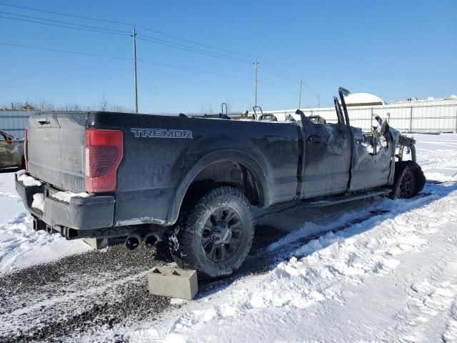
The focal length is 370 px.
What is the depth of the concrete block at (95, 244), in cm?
347.3
